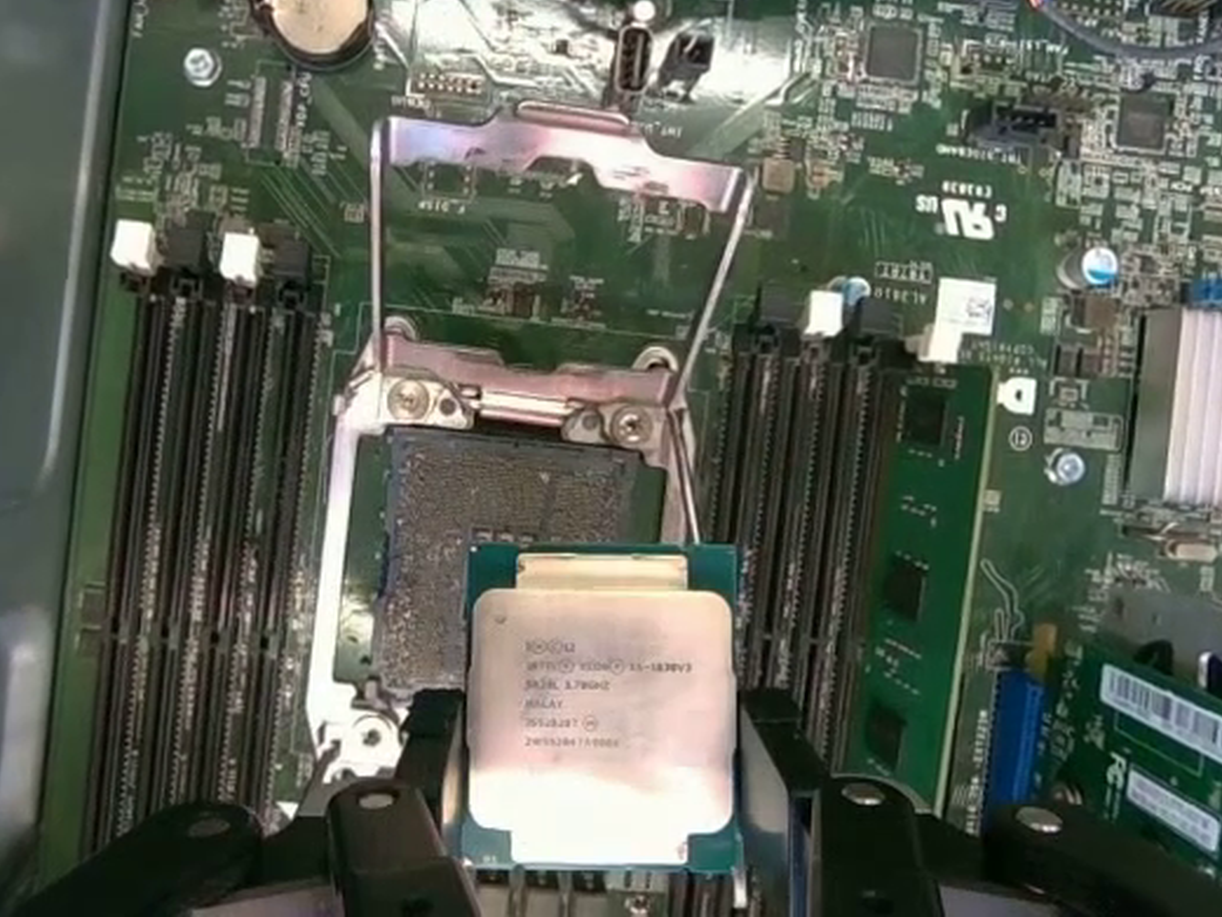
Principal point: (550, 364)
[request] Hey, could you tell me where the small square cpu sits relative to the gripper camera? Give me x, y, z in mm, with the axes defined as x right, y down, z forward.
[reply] (8, 50, 152)
